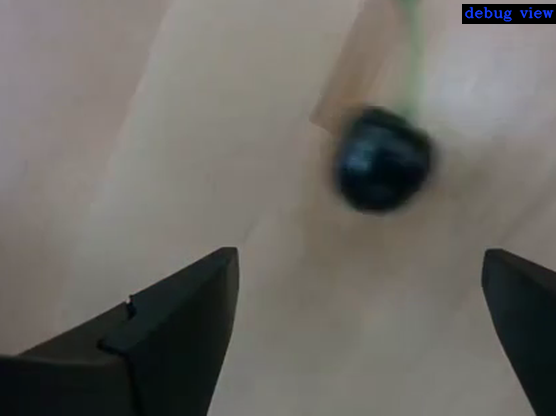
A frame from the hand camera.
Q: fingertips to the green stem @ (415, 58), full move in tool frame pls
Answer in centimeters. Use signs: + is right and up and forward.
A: 1.3, 4.9, 1.8
